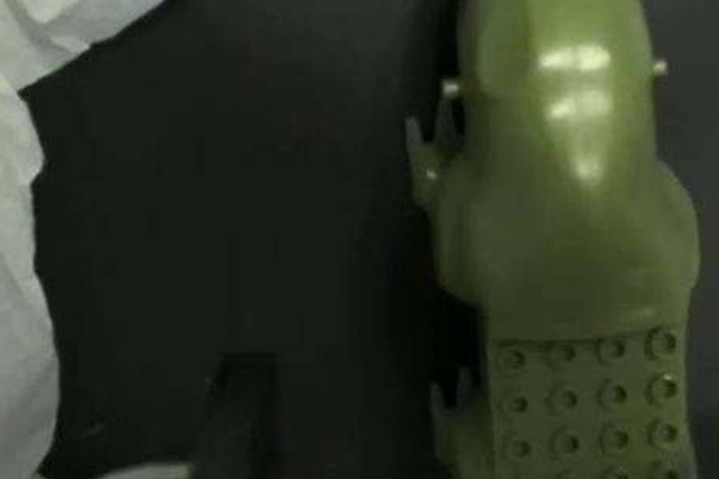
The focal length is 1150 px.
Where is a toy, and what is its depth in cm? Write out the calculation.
Location: (564, 237)
Edges: (437, 278), (697, 253)
Size in the image = √((697 − 437)² + (278 − 253)²) = 261 px
Actual size ≈ 4.5 cm
Depth = focal length × actual size / size in the image = 1150 × 4.5 / 261 = 19.8 cm
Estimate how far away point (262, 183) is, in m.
0.227
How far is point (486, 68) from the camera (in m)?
0.188
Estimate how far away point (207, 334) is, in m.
0.237
